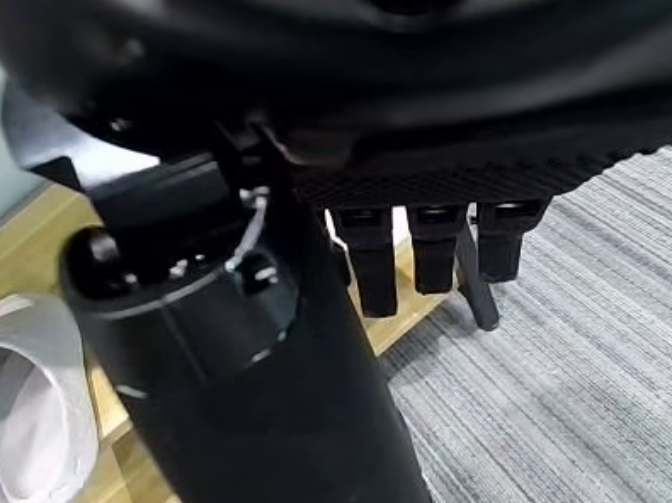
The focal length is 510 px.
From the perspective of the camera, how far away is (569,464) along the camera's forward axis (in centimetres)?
53.3

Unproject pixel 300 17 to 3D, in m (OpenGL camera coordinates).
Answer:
(-0.003, 0.019, -0.045)

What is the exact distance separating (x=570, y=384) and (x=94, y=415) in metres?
0.507

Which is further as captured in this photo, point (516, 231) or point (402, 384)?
point (402, 384)

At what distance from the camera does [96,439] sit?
0.405 meters

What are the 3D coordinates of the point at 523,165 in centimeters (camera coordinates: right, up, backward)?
(2.2, 1.0, -6.2)

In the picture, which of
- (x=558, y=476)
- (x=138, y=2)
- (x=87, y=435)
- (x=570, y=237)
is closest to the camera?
(x=138, y=2)

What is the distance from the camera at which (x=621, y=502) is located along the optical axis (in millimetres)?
494

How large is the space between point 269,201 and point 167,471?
0.117 feet

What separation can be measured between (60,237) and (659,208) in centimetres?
71.6

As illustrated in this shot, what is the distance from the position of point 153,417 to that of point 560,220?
741 millimetres

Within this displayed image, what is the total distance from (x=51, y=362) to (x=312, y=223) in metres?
0.449

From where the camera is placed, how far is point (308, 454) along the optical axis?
0.058m

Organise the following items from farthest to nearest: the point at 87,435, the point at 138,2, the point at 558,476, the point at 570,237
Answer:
the point at 570,237 → the point at 558,476 → the point at 87,435 → the point at 138,2

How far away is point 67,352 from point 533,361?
509mm

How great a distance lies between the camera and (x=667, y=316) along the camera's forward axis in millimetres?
586

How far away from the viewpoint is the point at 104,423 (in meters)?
0.419

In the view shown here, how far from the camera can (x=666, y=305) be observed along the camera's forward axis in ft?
1.952

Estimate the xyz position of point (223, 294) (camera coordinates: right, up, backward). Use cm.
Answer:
(-1.1, -0.4, -5.1)

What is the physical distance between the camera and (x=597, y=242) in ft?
2.215

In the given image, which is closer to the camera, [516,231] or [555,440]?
[516,231]

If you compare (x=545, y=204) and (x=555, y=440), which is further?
(x=555, y=440)

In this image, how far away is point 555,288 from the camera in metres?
0.662
